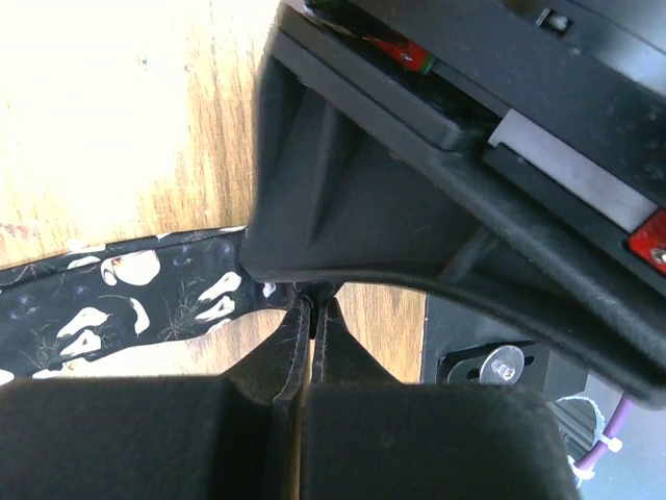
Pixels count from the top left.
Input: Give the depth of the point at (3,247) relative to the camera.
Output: 13.8cm
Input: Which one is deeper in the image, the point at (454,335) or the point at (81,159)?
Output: the point at (454,335)
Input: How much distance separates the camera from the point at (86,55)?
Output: 13.0cm
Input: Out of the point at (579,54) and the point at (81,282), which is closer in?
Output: the point at (579,54)
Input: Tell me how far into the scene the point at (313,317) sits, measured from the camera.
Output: 12.1cm
